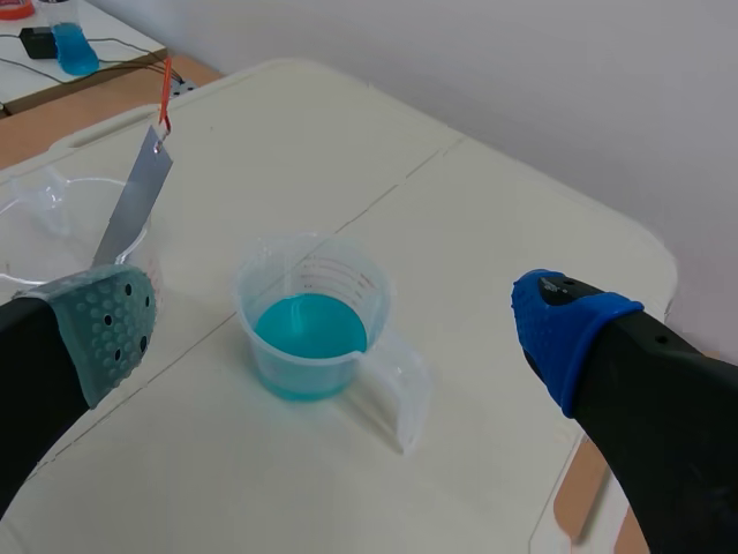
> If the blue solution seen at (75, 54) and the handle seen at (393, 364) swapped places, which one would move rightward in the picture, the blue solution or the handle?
the blue solution
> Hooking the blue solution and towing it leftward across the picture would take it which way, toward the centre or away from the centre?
away from the centre
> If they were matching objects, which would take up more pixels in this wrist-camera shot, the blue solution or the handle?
the handle
